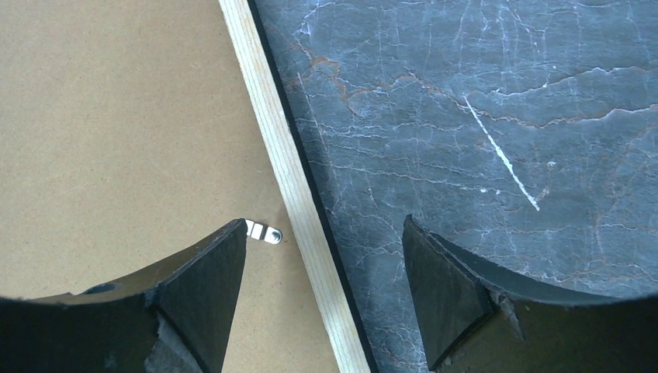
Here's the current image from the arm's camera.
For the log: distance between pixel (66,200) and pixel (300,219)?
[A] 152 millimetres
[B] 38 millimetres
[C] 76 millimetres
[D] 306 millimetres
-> A
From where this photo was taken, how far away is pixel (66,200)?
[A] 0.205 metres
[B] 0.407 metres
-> A
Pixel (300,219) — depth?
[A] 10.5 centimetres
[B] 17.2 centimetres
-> B
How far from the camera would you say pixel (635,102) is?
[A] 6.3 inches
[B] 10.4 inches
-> A
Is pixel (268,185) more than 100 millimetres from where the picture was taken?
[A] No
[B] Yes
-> B
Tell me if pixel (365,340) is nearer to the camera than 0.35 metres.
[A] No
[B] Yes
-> B
